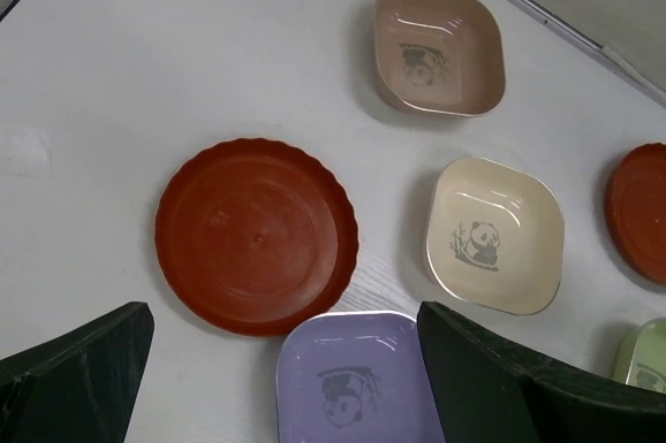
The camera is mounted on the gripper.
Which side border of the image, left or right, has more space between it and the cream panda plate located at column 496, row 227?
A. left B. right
A
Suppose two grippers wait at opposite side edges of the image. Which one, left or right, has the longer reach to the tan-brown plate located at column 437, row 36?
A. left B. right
A
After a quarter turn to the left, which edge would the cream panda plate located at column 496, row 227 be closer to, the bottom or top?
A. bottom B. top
B
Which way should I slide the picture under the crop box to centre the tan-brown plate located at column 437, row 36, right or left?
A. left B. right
A
